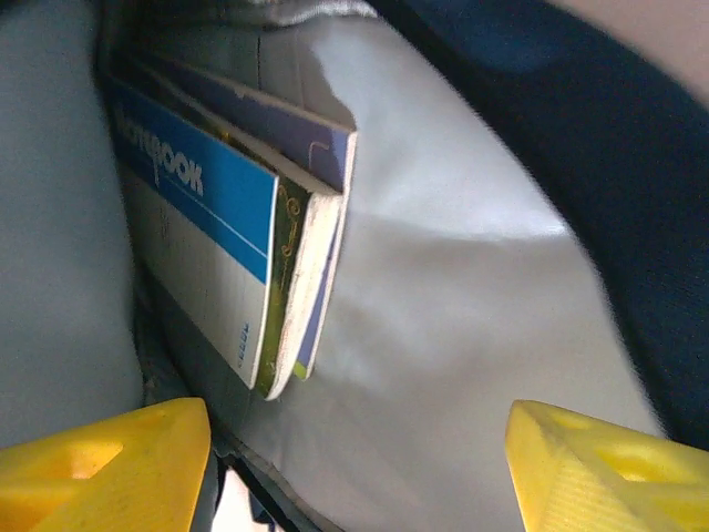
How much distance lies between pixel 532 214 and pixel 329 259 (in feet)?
0.34

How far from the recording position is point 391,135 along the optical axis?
0.640ft

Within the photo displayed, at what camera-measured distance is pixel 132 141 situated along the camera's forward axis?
0.29 metres

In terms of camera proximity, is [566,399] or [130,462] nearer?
[130,462]

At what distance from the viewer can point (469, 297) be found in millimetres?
203

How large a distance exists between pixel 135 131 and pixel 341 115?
15.8 cm

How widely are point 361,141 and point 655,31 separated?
11.3cm

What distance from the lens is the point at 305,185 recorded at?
19.6 centimetres

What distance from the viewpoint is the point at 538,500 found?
0.08 meters

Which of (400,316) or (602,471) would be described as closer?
(602,471)

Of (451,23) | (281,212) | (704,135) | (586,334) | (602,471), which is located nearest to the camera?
(602,471)

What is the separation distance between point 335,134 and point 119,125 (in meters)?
0.19

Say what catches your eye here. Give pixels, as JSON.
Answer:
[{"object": "books", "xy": [238, 237]}]

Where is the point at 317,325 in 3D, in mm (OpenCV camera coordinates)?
(-20, 36, 259)

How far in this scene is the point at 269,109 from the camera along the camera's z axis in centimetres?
22.5

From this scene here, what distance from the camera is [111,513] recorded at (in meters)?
0.06

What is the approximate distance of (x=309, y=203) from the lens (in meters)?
0.19

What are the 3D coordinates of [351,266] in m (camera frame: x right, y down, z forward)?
(0.000, 0.001, 0.231)
